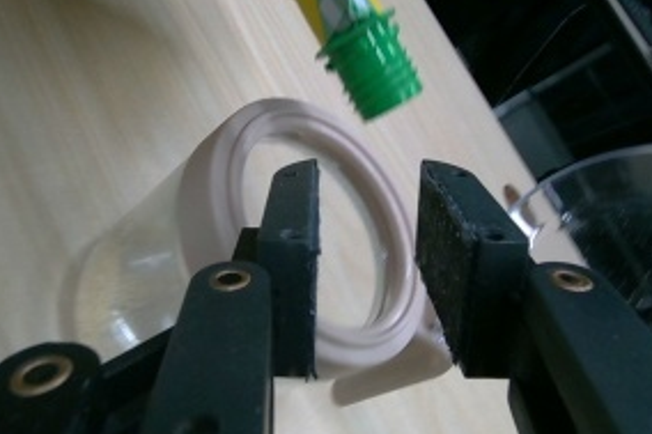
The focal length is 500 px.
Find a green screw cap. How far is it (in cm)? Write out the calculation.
Location: (363, 53)
Opposite edges: (351, 28), (397, 105)
Size in pixels = √((397 − 351)² + (105 − 28)²) = 90 px
Real size ≈ 1.9 cm
Depth = focal length × real size ÷ size in pixels = 500 × 1.9 ÷ 90 = 10.6 cm
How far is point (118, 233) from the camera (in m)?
0.195
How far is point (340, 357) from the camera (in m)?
0.119
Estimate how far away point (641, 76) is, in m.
1.090
